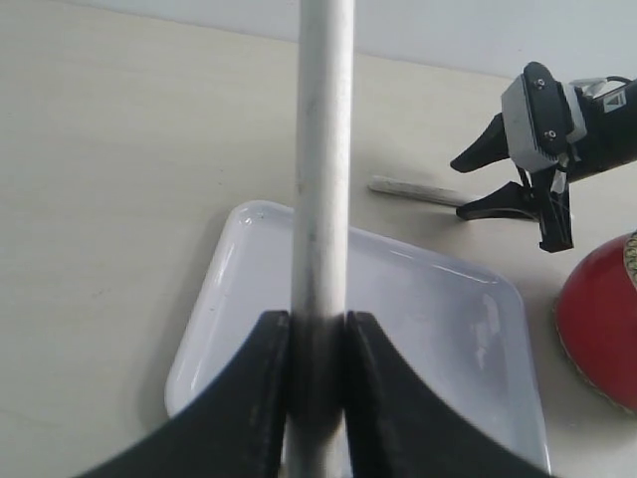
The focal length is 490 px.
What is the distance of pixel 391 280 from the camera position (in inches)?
15.80

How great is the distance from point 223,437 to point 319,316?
4.1 centimetres

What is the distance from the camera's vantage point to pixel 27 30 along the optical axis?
47.9cm

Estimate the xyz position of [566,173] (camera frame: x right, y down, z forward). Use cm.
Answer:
(18.4, -3.1, 36.3)

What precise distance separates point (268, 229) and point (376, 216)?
0.106 meters

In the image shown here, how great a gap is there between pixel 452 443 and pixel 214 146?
409 millimetres

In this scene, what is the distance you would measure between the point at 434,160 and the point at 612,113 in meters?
0.191

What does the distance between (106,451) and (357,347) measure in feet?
0.791

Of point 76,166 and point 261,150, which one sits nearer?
point 76,166

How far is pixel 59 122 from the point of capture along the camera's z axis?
41.7 centimetres

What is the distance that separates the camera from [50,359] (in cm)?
29.7

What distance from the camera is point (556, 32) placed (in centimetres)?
63.5

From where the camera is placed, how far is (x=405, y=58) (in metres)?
0.635

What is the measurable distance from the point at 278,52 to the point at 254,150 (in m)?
0.174

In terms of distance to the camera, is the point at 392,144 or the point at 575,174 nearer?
the point at 575,174

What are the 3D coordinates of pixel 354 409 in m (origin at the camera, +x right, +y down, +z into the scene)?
(0.007, 0.038, 0.096)

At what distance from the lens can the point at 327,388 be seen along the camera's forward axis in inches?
4.08

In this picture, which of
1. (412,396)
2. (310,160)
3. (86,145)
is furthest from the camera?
(86,145)

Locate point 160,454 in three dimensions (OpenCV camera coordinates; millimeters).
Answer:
(-20, 30, 62)

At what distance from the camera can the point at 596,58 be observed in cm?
67.5

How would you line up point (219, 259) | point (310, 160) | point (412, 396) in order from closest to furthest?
point (412, 396), point (310, 160), point (219, 259)

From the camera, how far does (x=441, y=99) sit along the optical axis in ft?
1.990

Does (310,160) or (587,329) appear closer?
(310,160)
